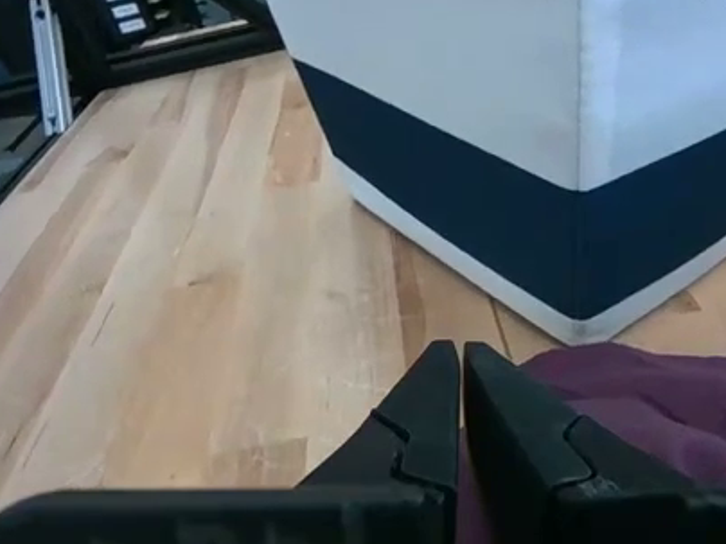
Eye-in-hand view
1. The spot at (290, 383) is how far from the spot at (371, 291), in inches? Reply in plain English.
The estimated distance from the spot at (290, 383) to the spot at (371, 291) is 3 in.
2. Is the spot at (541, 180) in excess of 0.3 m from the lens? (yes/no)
no
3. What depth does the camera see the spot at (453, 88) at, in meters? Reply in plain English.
The spot at (453, 88) appears at a camera distance of 0.20 m.
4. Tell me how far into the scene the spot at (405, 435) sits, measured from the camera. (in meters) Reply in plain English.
The depth of the spot at (405, 435) is 0.07 m.
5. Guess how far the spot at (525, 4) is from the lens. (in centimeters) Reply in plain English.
The spot at (525, 4) lies at roughly 15 cm from the camera.
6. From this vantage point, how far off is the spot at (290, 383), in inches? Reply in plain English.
The spot at (290, 383) appears at a camera distance of 11 in.
